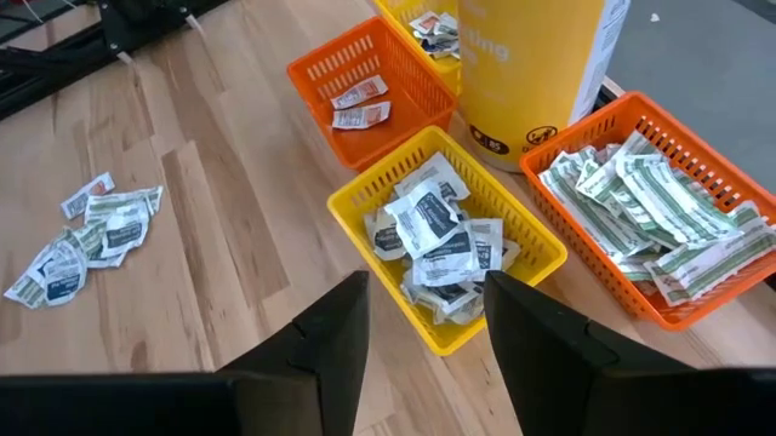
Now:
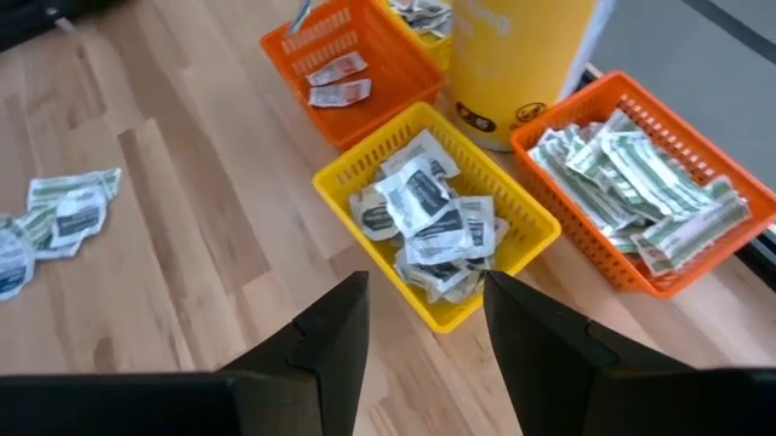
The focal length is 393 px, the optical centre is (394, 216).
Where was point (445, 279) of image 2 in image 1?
[451, 301]
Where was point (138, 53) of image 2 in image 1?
[183, 81]
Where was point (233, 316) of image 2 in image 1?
[253, 328]
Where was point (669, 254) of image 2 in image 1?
[686, 284]
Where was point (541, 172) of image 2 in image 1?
[550, 196]
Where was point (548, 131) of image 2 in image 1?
[562, 154]
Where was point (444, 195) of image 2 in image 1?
[453, 218]
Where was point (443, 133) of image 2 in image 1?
[454, 156]
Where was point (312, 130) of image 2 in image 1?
[334, 151]
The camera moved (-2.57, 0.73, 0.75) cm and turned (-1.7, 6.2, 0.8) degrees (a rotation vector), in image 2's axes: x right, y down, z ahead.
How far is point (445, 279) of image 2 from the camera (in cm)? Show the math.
Match in image 1: (451, 301)
Lens distortion: small
Without the rotation = (451, 301) rotated by (1.7, -6.2, -0.8) degrees = (409, 288)
Parallax in x = 409 - 445 = -36 px
Pixels from centre = 409 - 394 = 15 px
Depth = (focal length × move right - pixels from centre × move ahead) / parallax = (393 × (-2.57) - 15 × 0.75) / (-36) = (-1010.01 - 11.25) / (-36) = -1021.26 / (-36) = 28.4 cm
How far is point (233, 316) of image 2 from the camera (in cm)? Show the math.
Match in image 1: (253, 328)
Lens distortion: small
Without the rotation = (253, 328) rotated by (1.7, -6.2, -0.8) degrees = (206, 323)
Parallax in x = 206 - 233 = -27 px
Pixels from centre = 206 - 394 = -188 px
Depth = (focal length × move right - pixels from centre × move ahead) / parallax = (393 × (-2.57) - (-188) × 0.75) / (-27) = (-1010.01 - (-141)) / (-27) = -869.01 / (-27) = 32.2 cm
